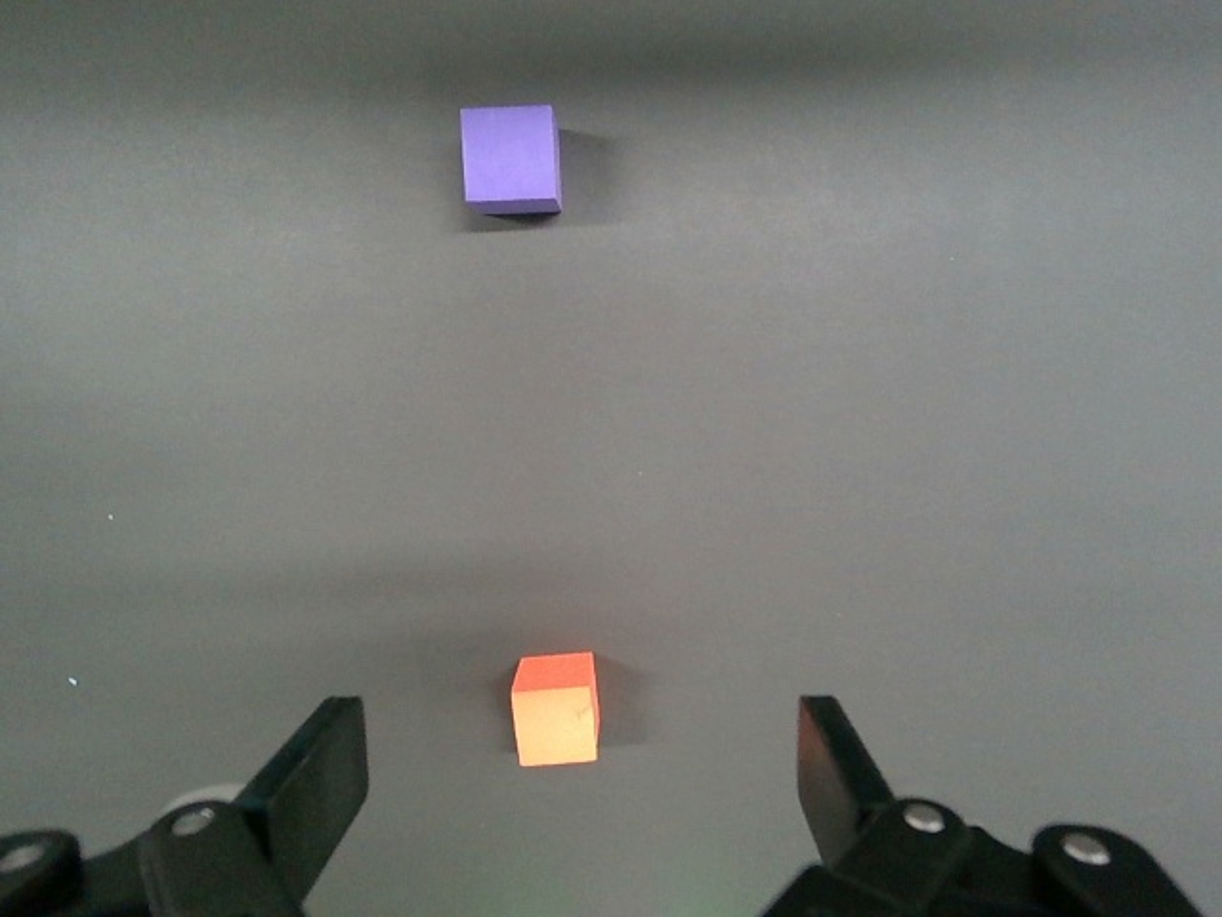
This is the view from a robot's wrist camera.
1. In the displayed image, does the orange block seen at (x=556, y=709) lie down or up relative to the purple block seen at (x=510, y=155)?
down
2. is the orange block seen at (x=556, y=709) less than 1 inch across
no
